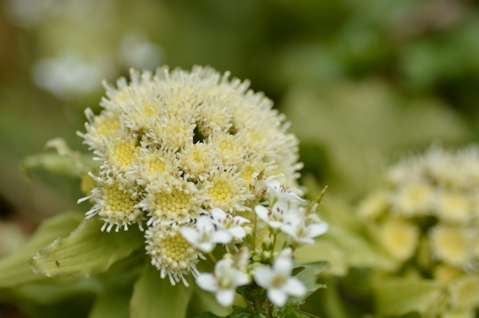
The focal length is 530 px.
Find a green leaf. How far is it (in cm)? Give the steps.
Location: (85, 251)
Opposite edges: (30, 266), (142, 235)
Span in the image = √((142 − 30)² + (266 − 235)²) = 116 px
Physical span ≈ 2.2 cm
Distance from the camera = focal length × physical span / span in the image = 530 × 2.2 / 116 = 10.1 cm
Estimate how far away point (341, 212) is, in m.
0.145
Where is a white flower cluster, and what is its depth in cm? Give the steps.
Location: (185, 160)
Opposite edges: (88, 214), (276, 110)
Span in the image = √((276 − 88)² + (214 − 110)²) = 215 px
Physical span ≈ 3.9 cm
Distance from the camera = focal length × physical span / span in the image = 530 × 3.9 / 215 = 9.6 cm
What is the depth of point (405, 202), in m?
0.137
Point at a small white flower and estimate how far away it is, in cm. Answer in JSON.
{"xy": [279, 279], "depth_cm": 7.7}
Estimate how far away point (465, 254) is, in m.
0.128
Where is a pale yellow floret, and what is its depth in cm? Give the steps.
Location: (172, 200)
Opposite edges: (140, 202), (207, 198)
Span in the image = √((207 − 140)² + (202 − 198)²) = 67 px
Physical span ≈ 1.2 cm
Distance from the camera = focal length × physical span / span in the image = 530 × 1.2 / 67 = 9.5 cm
